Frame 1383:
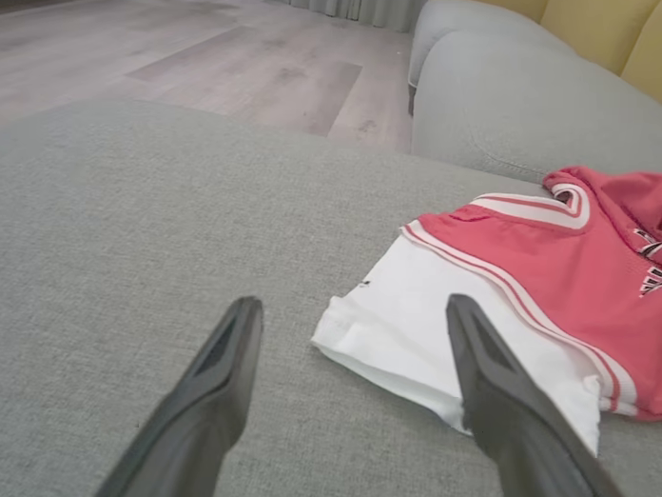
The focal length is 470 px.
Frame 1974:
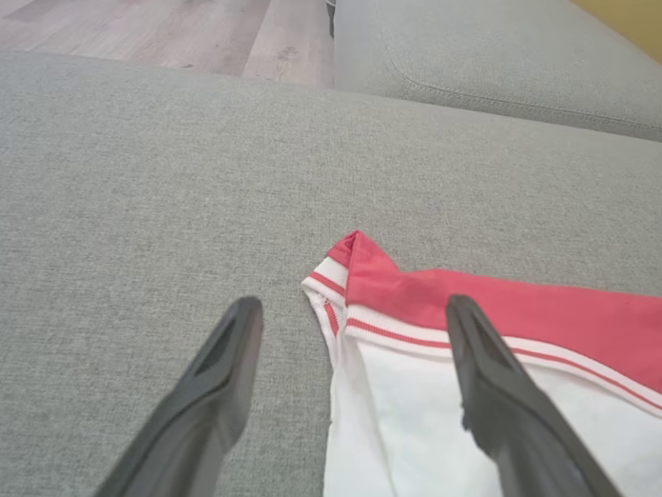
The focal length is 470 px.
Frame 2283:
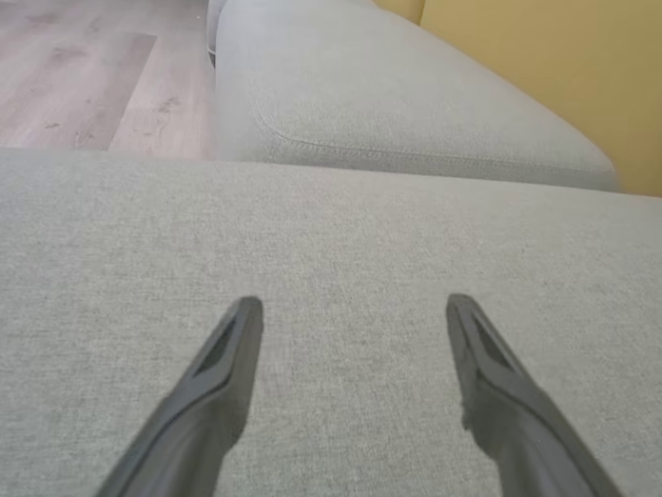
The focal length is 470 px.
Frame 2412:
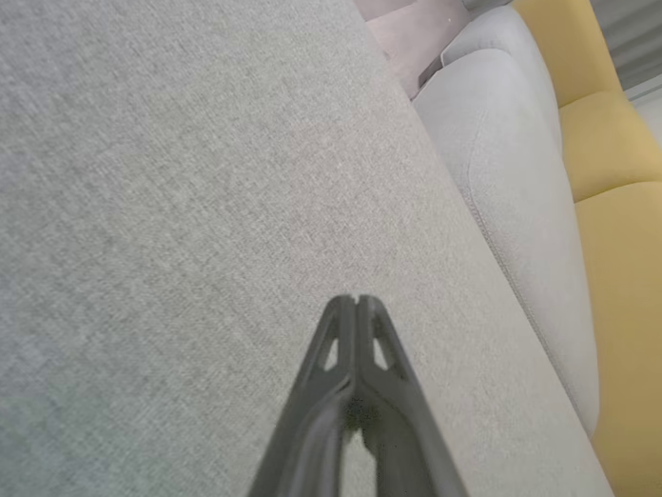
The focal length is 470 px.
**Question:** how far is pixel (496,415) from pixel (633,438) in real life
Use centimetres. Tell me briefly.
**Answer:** About 68.6 centimetres.

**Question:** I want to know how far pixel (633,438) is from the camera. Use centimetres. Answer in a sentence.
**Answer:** It's roughly 76.7 centimetres from the lens.

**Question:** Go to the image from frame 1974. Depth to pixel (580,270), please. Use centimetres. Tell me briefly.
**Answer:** Somewhere near 25.0 centimetres.

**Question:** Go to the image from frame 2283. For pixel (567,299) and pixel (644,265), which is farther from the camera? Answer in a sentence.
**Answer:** Pixel (644,265) sits farther back.

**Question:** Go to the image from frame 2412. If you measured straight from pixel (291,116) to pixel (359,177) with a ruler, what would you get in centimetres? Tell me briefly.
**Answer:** Best guess: 5.1 centimetres.

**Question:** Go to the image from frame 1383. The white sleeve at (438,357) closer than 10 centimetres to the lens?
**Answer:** nope

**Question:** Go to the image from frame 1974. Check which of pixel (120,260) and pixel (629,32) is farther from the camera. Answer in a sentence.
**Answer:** Pixel (629,32) is further.

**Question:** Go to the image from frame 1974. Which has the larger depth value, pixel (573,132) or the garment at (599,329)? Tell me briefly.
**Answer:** Farther: pixel (573,132)

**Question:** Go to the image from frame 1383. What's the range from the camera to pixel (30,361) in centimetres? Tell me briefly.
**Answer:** 19.2 centimetres.

